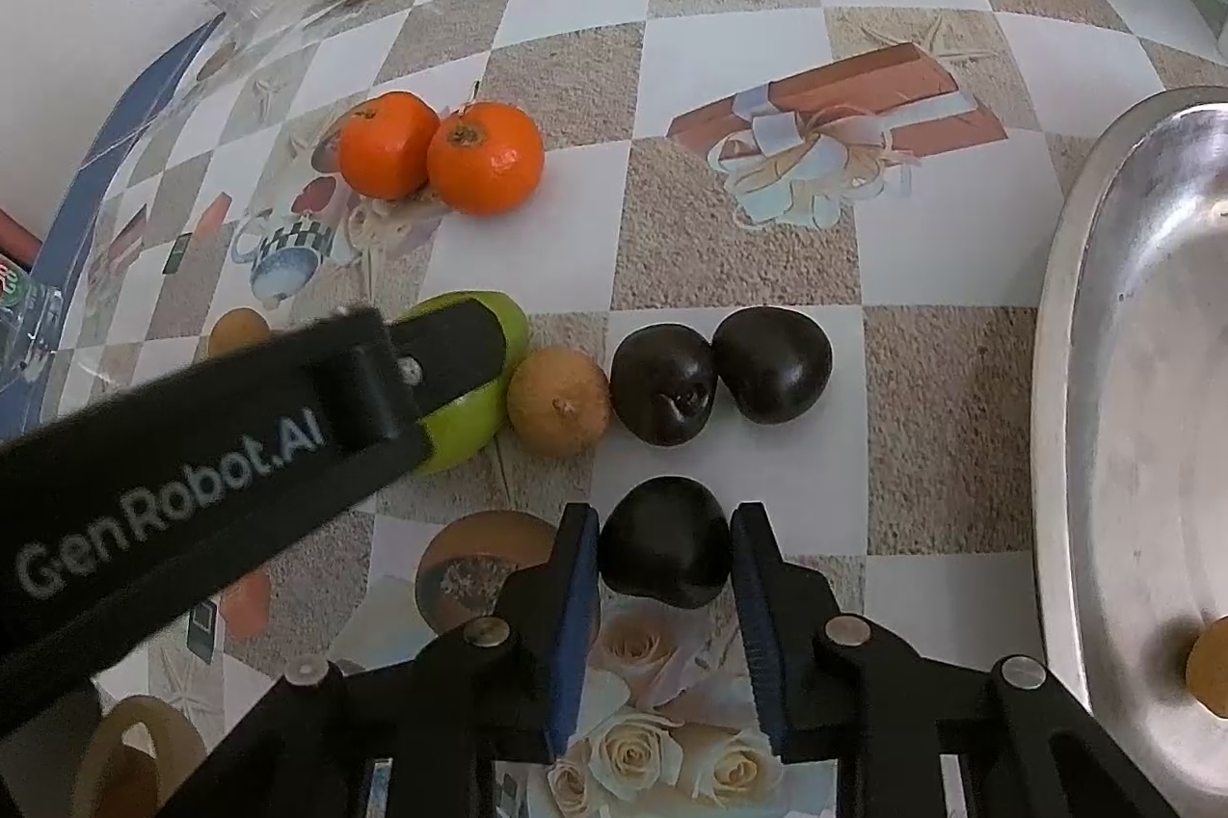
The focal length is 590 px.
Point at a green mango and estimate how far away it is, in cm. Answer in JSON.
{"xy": [459, 427], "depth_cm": 13.3}
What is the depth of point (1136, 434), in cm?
11.2
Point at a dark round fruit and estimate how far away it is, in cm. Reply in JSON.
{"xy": [769, 353], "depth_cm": 12.4}
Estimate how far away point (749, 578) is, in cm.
10.0
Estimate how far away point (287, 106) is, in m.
0.252
